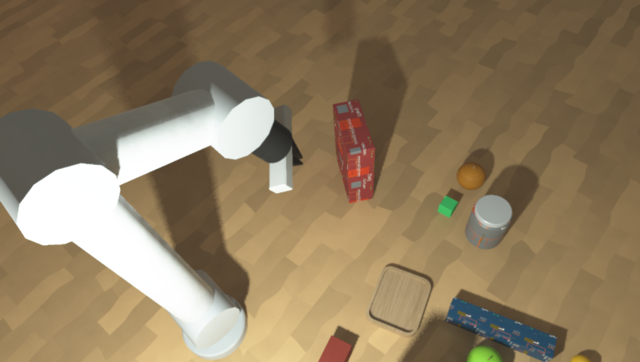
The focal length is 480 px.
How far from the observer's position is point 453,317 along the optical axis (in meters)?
1.014

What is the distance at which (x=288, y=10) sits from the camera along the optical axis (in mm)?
1731

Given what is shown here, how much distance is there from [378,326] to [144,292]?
1.713 ft

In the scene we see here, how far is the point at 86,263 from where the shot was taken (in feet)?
3.920

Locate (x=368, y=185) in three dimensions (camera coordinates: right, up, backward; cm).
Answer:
(12.2, -1.2, -119.3)

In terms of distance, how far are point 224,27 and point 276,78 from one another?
1.125 feet

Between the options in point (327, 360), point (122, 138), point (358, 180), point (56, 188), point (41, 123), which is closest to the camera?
point (56, 188)

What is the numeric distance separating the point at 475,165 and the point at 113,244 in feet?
2.926

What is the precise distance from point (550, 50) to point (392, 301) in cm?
99.4

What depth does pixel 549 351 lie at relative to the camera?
0.962m

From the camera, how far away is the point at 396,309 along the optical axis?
1.071 metres

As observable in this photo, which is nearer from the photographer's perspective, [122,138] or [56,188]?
[56,188]

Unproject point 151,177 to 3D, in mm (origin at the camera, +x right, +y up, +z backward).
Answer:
(-474, 10, -1336)

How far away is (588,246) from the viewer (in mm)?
1128

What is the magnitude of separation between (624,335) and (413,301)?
1.454ft

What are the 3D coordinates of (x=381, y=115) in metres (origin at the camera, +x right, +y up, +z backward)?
(0.182, 0.196, -1.411)

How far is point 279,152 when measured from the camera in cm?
81.3

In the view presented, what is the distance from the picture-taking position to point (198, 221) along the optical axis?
124.3 cm

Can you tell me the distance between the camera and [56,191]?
48.6cm

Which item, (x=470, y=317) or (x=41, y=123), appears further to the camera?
(x=470, y=317)

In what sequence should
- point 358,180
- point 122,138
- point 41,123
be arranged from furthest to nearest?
point 358,180
point 122,138
point 41,123

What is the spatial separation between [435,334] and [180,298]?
0.556 m
